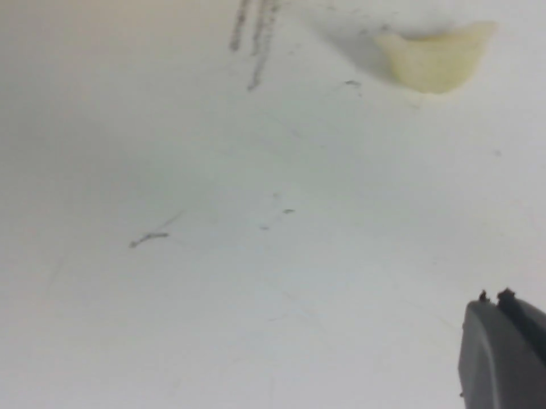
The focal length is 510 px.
From the viewpoint of this photo, point [180, 253] is 23.8cm away.
The distance of point [251, 75] from point [231, 121] is about 2.6cm.
From the lens, point [251, 75] is about 25.8cm away.
A straight line from point [9, 207] to point [1, 163] would be 2.3cm long.
In camera coordinates, point [0, 71] has a depth of 27.1cm.
